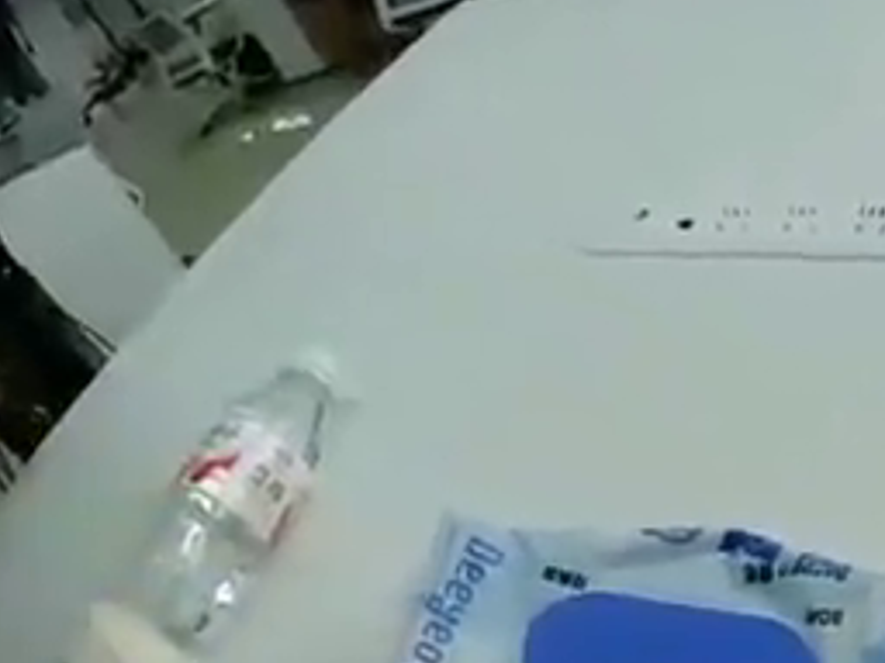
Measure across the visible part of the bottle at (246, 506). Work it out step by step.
Real span ≈ 6.3 cm
Endpoints: (181, 467), (285, 529)
Span in pixels = √((285 − 181)² + (529 − 467)²) = 121 px
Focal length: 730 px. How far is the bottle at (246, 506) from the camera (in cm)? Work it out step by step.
Distance = focal length × real span ÷ span in pixels = 730 × 6.3 ÷ 121 = 38.0 cm
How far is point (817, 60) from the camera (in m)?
0.463
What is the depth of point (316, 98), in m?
3.905
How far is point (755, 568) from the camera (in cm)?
23.8
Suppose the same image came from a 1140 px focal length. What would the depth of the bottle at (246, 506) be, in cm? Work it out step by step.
Distance = focal length × real span ÷ span in pixels = 1140 × 6.3 ÷ 121 = 59.4 cm
